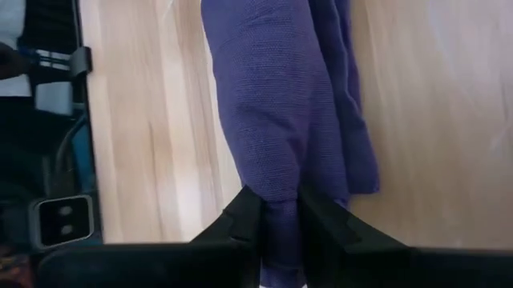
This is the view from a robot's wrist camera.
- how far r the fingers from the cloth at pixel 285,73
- 1.9 in
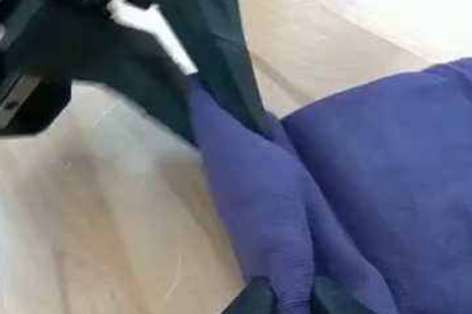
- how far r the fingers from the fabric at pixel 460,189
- 2.6 in
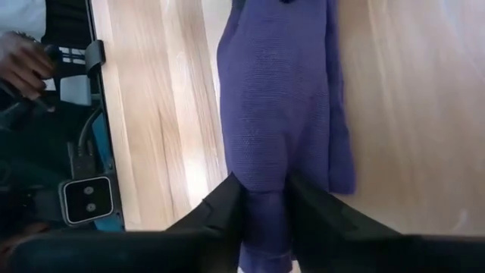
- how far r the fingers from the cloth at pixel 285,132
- 1.1 in
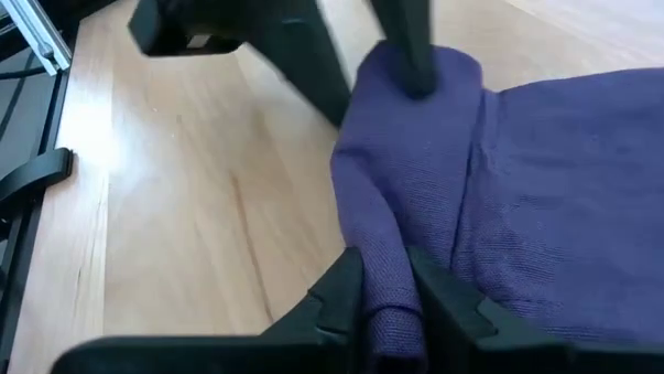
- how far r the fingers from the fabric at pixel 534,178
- 2.5 in
